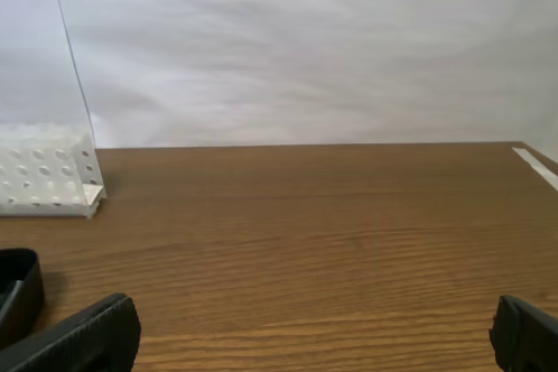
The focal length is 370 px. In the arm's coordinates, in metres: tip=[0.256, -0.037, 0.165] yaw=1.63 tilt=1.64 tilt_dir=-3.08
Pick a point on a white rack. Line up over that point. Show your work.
White rack: at (28, 167)
Where the gripper would land: below the image
Error right in the image ≈ -0.324 m
Error up in the image ≈ 0.268 m
Image right, in the arm's axes = (cos(yaw), sin(yaw)) = (cos(1.63), sin(1.63)) = (-0.059, 0.998)
Image up, in the arm's axes = (-sin(yaw), cos(yaw)) = (-0.998, -0.059)
Move = error right × image right + error up × image up = -0.324 × (-0.059, 0.998) + 0.268 × (-0.998, -0.059) = (-0.248, -0.339) m
Target = tip + move = (0.256, -0.037) + (-0.248, -0.339) = (0.008, -0.376) m
Distance to move = √((-0.248)² + (-0.339)²) = 0.420 m
Lined up before the move (within 0.02 m)? 0.420 ≥ 0.02, so no
